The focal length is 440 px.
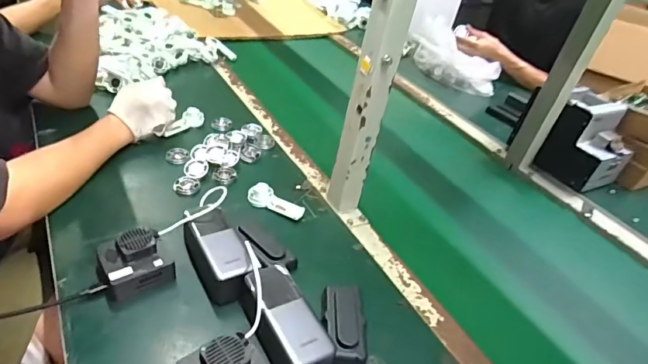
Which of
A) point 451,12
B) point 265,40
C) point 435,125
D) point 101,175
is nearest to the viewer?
point 101,175

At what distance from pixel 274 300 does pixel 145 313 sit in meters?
0.159

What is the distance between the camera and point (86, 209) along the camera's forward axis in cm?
60.9

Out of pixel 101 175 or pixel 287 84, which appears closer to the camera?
pixel 101 175

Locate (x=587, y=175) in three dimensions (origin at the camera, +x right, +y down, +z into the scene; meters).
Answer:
(0.484, -0.011, 0.841)

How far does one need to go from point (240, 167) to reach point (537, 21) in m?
1.064

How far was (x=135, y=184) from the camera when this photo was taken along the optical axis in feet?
2.194

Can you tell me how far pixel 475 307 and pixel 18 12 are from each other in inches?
45.09

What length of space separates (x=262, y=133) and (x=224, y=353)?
1.548 ft

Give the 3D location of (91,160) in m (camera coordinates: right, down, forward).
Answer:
(-0.349, -0.032, 0.633)

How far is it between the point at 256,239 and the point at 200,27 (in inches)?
35.22

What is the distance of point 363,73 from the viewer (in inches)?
22.76

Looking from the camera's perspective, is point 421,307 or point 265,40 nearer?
point 421,307

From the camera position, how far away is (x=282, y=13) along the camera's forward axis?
1.424 meters

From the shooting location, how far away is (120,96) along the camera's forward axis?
74.3cm

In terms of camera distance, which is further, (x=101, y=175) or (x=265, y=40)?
(x=265, y=40)

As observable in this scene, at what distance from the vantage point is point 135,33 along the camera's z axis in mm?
1012

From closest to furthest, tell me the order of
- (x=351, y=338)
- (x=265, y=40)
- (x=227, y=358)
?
1. (x=227, y=358)
2. (x=351, y=338)
3. (x=265, y=40)

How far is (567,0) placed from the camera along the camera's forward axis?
125.6 centimetres

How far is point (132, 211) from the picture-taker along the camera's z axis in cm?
62.6

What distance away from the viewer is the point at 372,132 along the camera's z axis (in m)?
0.628

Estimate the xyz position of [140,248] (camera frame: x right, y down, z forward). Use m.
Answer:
(-0.224, 0.082, 0.516)

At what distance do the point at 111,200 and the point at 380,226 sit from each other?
1.519 ft
